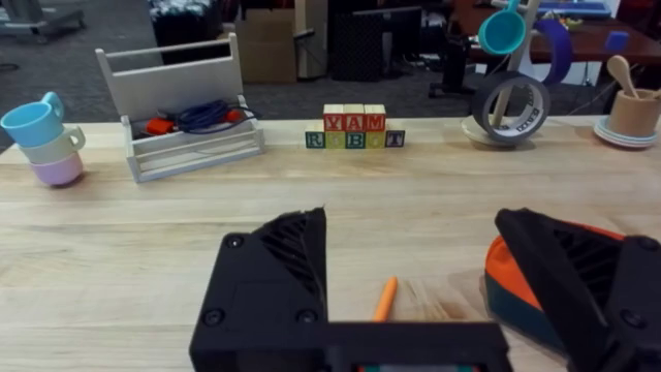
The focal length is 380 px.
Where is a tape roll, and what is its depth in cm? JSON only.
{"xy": [510, 133], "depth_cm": 55.9}
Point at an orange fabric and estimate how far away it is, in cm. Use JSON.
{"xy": [503, 270], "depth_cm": 33.2}
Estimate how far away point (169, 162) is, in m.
0.53
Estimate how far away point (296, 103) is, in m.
2.91
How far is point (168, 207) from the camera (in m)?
0.47
